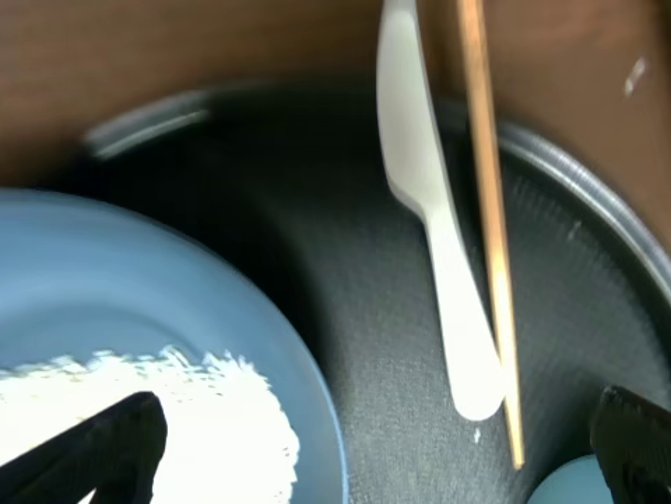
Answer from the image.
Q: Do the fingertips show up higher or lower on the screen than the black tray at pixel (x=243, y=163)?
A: Lower.
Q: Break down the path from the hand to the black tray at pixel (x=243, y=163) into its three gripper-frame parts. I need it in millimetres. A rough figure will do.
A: Left: 56 millimeters / up: 23 millimeters / forward: 114 millimeters.
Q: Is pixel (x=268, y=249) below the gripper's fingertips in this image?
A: No.
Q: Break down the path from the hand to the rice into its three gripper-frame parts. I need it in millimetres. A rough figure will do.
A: Left: 62 millimeters / down: 87 millimeters / forward: 63 millimeters.
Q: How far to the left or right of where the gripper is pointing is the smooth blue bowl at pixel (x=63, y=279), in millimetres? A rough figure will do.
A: Left: 121 millimeters.
